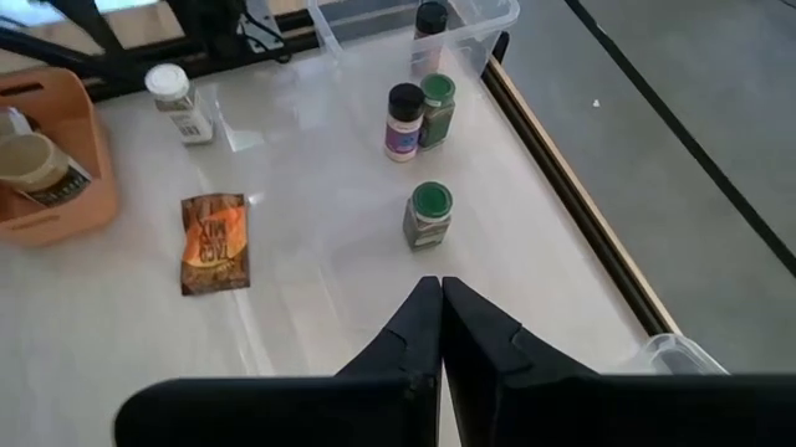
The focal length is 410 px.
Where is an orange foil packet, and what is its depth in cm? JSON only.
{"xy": [214, 211], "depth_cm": 51.3}
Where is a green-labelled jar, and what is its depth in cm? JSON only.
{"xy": [438, 86], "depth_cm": 51.1}
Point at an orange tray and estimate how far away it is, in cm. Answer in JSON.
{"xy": [42, 91], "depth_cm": 51.2}
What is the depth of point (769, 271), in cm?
151.7
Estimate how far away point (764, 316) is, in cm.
143.7
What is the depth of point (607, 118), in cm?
176.6
